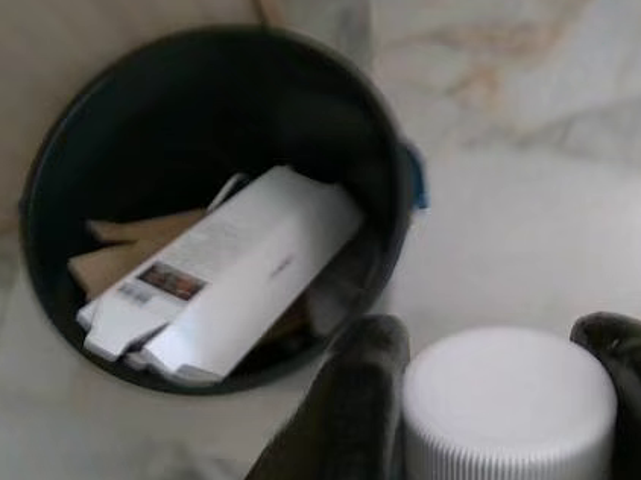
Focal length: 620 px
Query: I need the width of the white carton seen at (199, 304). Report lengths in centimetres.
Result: 11.6
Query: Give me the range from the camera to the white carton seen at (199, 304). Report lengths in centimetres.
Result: 50.1
